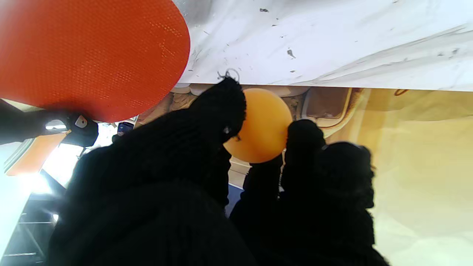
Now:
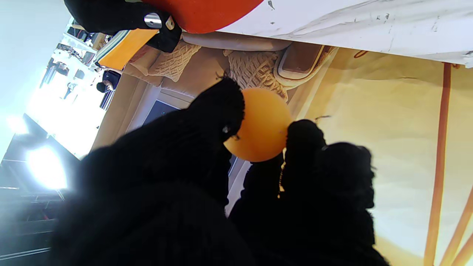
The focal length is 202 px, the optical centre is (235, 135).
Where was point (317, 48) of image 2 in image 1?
[344, 90]
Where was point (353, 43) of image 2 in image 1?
[399, 83]
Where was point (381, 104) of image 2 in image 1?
[451, 151]
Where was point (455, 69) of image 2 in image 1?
out of view
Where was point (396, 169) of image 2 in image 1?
out of view
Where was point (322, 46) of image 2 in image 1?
[350, 86]
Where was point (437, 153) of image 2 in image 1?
out of view
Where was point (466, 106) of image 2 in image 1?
out of view
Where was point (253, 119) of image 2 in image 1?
moved
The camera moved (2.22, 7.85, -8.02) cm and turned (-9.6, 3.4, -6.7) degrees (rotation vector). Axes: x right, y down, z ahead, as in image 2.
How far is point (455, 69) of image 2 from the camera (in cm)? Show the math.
In image 1: out of view, so can't triangulate
Depth by eye ≈ 38.8 cm
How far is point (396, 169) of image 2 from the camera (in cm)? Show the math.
In image 1: out of view, so can't triangulate
Depth by eye ≈ 39.7 cm
